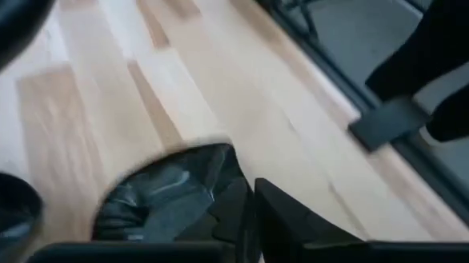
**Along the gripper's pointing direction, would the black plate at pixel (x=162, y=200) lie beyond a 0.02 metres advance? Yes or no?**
Yes.

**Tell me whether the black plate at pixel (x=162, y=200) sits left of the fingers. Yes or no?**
Yes.

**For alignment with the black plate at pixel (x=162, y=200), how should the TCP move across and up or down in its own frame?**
Left 0.047 metres, then down 0.023 metres.

